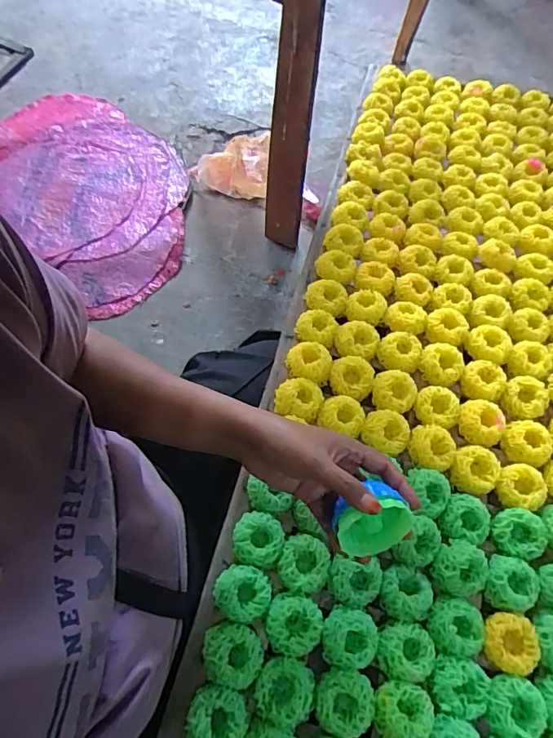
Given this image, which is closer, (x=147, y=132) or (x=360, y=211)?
(x=360, y=211)

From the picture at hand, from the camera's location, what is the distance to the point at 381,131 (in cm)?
82.0

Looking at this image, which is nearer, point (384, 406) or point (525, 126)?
point (384, 406)

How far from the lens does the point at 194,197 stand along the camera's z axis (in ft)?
3.515

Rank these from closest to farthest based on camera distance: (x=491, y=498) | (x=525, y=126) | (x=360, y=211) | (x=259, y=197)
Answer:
1. (x=491, y=498)
2. (x=360, y=211)
3. (x=525, y=126)
4. (x=259, y=197)

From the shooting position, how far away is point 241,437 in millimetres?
407

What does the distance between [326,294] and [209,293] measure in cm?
38.5

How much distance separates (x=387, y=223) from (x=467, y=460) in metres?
0.354

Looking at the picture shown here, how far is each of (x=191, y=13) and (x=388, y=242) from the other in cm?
111.6

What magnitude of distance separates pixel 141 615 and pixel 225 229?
2.586 feet

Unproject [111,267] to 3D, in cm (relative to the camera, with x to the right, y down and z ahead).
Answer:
(-31.4, -19.3, 94.5)

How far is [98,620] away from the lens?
13.02 inches

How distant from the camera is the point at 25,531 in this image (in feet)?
0.949

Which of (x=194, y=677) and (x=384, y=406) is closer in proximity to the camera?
(x=194, y=677)

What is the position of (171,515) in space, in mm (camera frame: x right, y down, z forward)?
(-106, 148, 502)

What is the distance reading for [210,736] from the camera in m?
0.407

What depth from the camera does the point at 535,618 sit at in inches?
18.85

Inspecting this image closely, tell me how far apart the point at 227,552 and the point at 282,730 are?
0.497 feet

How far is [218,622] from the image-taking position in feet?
1.508

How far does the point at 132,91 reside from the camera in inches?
47.31

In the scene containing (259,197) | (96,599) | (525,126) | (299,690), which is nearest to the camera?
(96,599)

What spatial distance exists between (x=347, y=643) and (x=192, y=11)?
1.565 m

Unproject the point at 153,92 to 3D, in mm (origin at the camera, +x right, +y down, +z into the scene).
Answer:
(-297, -669, 1206)
